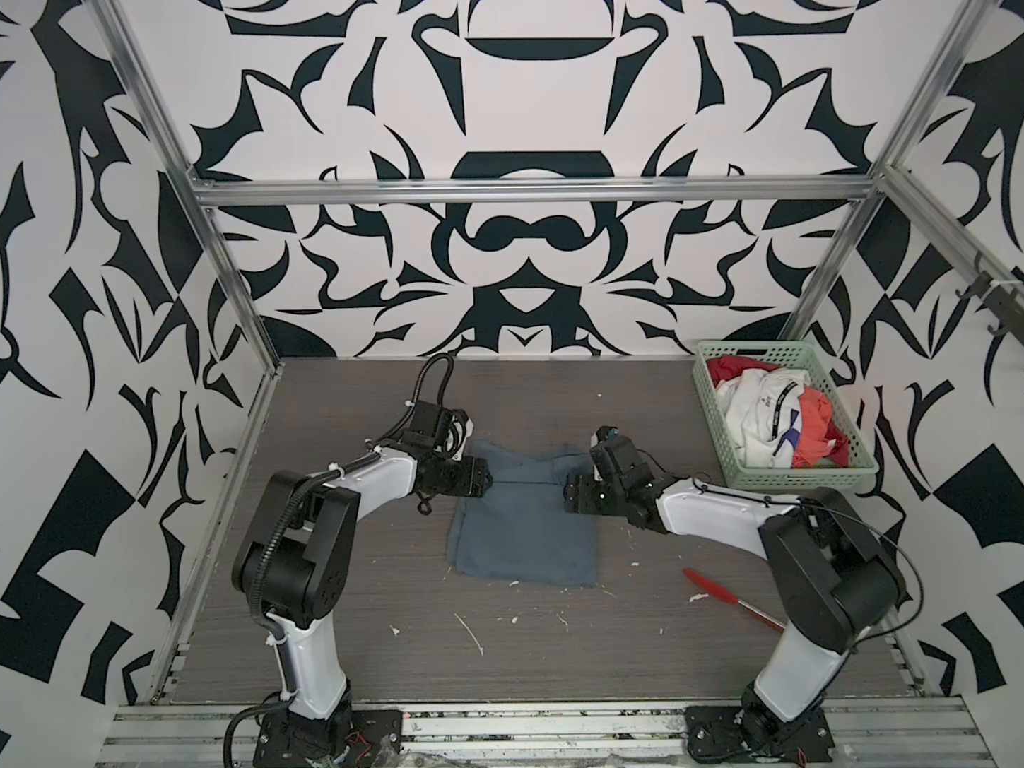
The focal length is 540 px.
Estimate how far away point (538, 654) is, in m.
0.83
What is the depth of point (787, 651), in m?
0.59
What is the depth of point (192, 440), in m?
1.00
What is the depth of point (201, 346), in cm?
100.7
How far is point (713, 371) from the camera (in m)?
1.13
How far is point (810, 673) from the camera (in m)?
0.57
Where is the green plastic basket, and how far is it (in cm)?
(785, 393), 105.2 cm
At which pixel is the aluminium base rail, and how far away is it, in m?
(137, 741), 0.766 m
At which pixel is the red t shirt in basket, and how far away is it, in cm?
(821, 441), 99.9 cm
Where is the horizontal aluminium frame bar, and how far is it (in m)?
(208, 191), 0.946 m
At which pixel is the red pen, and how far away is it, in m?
(692, 575), 0.889 m
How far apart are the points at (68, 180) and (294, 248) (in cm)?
38.5
